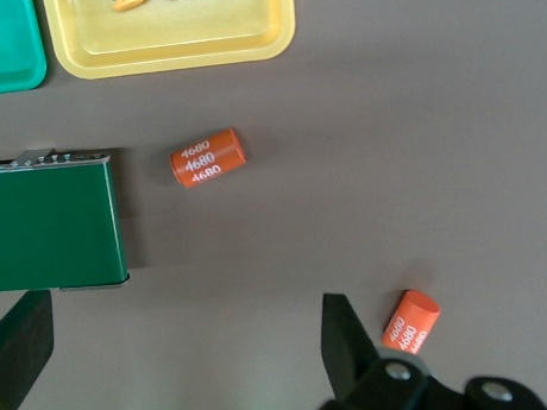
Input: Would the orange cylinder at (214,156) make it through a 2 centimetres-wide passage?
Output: no
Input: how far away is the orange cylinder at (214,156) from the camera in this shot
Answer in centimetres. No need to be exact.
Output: 53 centimetres
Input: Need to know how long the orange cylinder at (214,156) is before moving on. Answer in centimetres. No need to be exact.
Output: 8 centimetres
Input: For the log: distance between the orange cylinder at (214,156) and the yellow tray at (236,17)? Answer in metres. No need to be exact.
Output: 0.16 metres
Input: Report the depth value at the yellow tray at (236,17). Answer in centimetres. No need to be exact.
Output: 52 centimetres
